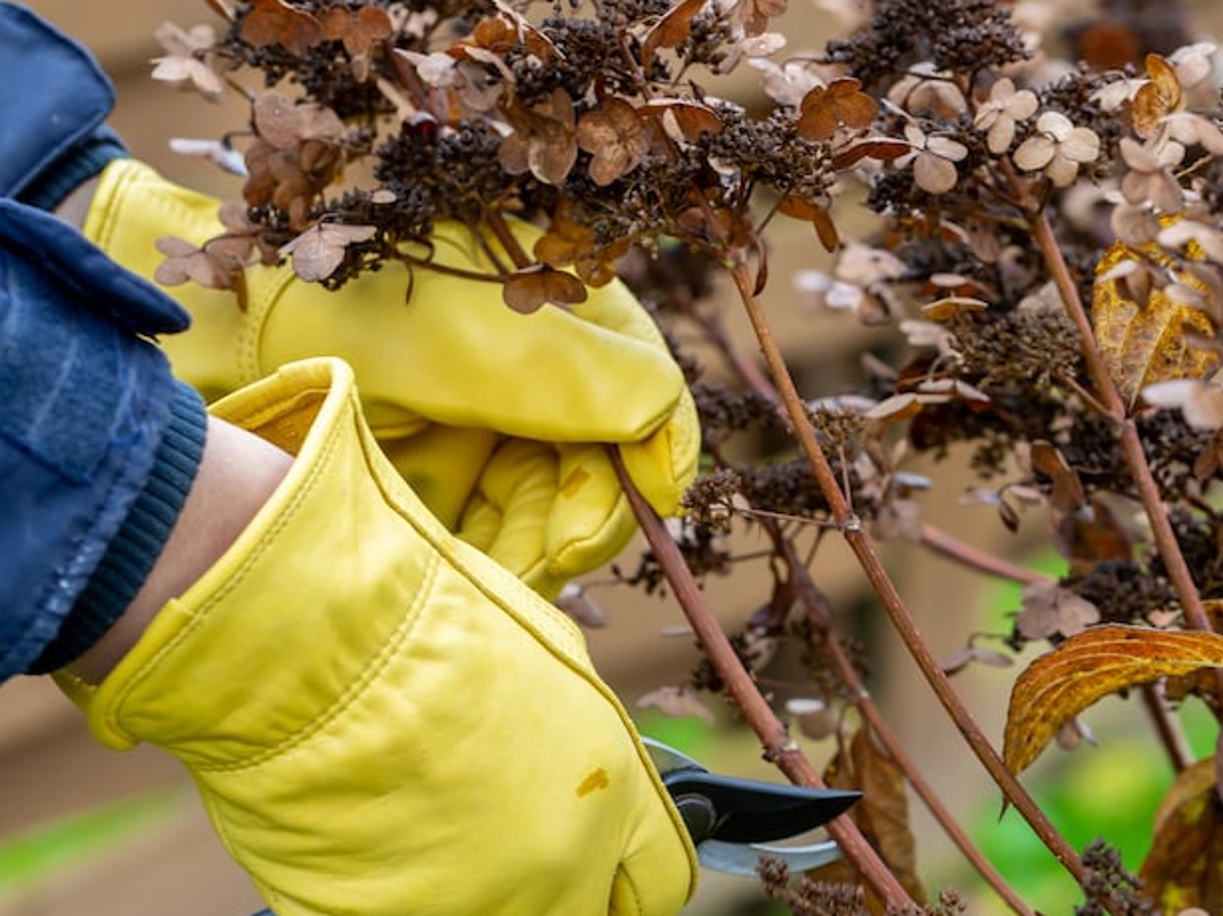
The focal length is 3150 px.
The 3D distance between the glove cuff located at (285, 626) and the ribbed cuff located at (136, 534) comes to 5.0 centimeters.
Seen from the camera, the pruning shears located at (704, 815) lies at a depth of 94.9 centimeters.
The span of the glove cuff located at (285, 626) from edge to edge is 12.8 centimeters.
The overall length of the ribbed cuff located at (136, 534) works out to 8.5 centimeters.
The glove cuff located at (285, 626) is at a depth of 86.0 centimeters.
